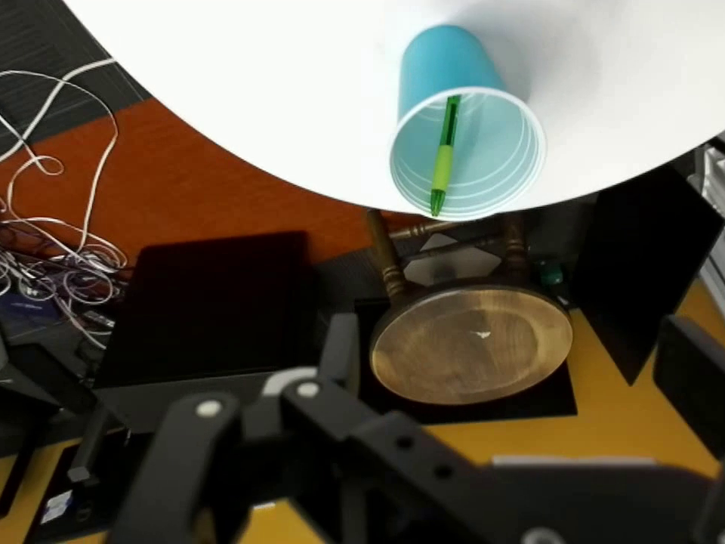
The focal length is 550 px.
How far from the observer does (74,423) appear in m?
2.237

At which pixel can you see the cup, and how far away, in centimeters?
[442, 61], 32.9 centimeters

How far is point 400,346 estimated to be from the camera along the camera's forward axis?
91.7 cm

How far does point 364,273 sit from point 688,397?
153.4 centimetres

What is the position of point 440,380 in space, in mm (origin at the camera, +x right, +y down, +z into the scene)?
(143, 198, 1002)

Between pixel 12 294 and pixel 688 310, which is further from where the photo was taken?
pixel 12 294

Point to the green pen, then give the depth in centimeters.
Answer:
(445, 154), 35.7 centimeters

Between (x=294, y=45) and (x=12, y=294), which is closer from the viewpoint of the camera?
(x=294, y=45)

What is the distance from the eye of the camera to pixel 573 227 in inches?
60.08

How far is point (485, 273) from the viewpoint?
1566 mm

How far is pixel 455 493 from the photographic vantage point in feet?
0.258

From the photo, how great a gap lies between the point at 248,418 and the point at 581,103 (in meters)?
0.409

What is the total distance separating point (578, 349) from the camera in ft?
4.755

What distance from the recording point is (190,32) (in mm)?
389

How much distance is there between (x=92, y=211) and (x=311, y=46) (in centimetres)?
127.5

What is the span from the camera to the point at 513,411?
136.3 cm

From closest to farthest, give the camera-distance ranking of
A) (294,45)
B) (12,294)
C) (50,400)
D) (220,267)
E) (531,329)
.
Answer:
(294,45), (531,329), (220,267), (12,294), (50,400)

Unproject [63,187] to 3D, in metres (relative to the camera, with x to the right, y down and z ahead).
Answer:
(-0.736, -0.209, 1.431)

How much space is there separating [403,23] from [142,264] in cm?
131.0
